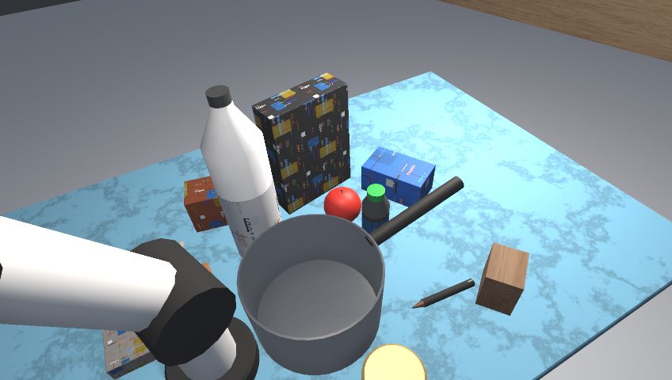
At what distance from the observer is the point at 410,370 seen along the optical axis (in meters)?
0.500

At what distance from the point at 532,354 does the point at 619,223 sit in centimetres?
32.9

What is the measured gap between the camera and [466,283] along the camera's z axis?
61.3 cm

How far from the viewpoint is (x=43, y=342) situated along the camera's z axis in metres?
0.592

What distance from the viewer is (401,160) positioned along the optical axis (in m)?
0.759

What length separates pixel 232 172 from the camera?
528 millimetres

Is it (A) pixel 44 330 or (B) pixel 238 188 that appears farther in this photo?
(A) pixel 44 330

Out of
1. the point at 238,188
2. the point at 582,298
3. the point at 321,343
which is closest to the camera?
the point at 321,343

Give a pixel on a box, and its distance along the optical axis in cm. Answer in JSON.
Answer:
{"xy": [307, 139], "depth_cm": 67.7}

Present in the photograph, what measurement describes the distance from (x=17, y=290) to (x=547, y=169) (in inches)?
33.92

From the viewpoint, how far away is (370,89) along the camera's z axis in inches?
91.18

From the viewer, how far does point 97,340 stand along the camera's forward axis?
1.933 ft

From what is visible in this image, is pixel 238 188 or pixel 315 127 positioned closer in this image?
pixel 238 188

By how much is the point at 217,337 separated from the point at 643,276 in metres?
0.650

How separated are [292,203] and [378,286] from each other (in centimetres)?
24.8

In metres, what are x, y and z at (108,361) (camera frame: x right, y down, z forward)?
(-0.314, 0.238, 0.538)

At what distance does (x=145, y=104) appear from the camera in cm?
232.5

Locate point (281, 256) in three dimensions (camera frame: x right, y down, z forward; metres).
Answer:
(-0.088, 0.108, 0.631)

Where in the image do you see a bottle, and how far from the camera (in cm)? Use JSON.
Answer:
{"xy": [375, 208], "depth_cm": 63.9}
